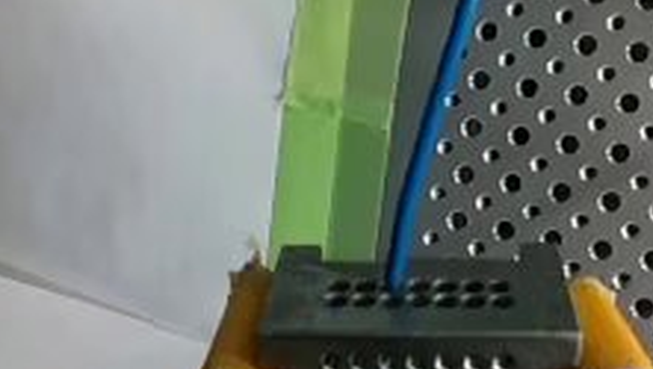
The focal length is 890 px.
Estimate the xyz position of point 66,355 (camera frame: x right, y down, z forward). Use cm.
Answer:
(-13.0, 8.6, 46.3)

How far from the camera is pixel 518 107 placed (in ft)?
1.165

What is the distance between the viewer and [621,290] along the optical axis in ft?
1.145

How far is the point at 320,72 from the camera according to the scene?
386 millimetres

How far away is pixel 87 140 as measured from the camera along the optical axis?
0.439 meters

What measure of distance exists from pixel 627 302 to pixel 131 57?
24.7cm

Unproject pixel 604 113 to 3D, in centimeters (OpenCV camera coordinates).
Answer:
(10.9, -2.8, 34.3)

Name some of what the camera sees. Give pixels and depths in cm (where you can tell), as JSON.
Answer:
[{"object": "blue cable", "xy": [456, 66]}, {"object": "dark grey connector", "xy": [418, 314], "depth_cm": 11.6}]

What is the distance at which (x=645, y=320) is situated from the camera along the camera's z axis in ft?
1.138

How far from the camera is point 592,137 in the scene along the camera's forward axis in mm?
346

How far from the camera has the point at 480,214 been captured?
36.6 centimetres

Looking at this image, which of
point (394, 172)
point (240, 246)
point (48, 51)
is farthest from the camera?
point (48, 51)

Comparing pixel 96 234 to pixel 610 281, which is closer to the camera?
pixel 610 281

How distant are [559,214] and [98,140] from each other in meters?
0.221

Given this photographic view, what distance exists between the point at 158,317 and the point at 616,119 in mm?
233

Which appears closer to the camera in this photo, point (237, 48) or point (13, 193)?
point (237, 48)

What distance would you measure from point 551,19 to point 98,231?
0.238m

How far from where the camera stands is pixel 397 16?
0.370 metres
